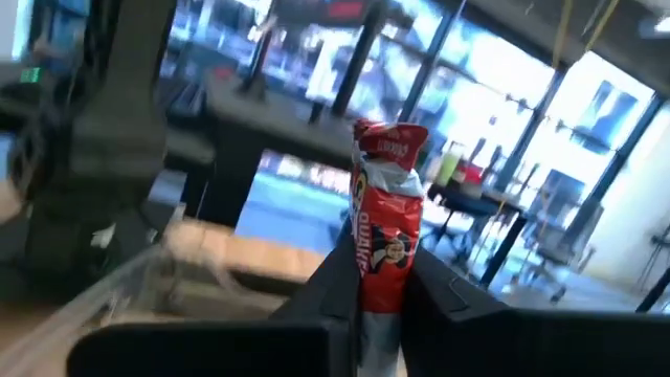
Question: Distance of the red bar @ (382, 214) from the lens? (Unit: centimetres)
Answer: approx. 8.1 centimetres

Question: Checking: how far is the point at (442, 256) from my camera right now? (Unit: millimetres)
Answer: approx. 3272 millimetres

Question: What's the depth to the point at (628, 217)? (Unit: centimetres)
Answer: approx. 374.1 centimetres

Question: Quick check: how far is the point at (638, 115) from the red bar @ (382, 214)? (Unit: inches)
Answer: approx. 181.8 inches

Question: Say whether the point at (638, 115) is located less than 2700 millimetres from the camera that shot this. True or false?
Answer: false

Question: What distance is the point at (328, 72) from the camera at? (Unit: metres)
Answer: approx. 2.628 metres

